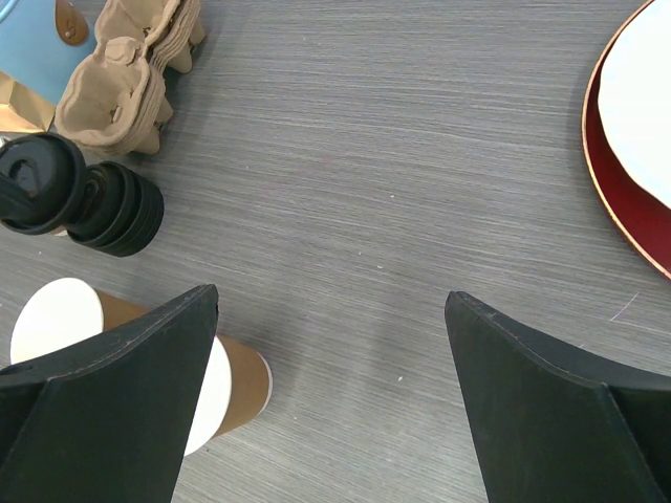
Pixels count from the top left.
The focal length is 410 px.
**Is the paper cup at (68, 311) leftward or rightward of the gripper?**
left

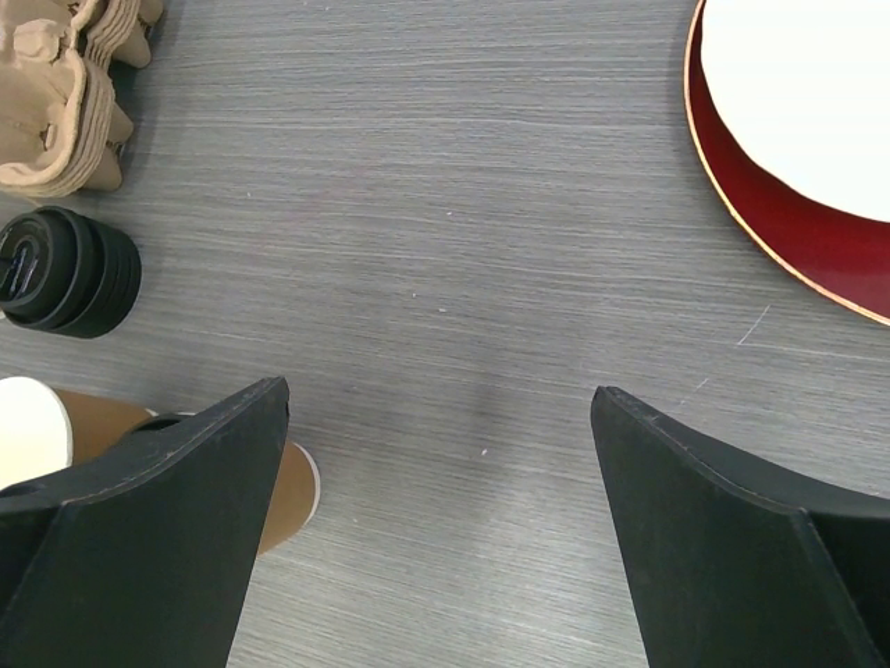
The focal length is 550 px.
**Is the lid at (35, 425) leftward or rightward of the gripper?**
left

